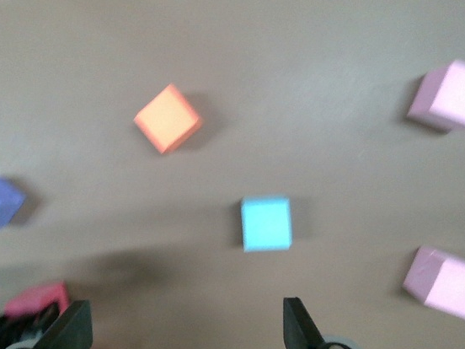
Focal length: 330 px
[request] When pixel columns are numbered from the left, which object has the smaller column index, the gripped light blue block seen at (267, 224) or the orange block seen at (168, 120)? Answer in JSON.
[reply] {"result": "the orange block"}
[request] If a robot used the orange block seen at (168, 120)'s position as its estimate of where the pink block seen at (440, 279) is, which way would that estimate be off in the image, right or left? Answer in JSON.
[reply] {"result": "left"}
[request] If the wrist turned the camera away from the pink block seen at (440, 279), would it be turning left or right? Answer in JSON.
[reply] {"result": "left"}
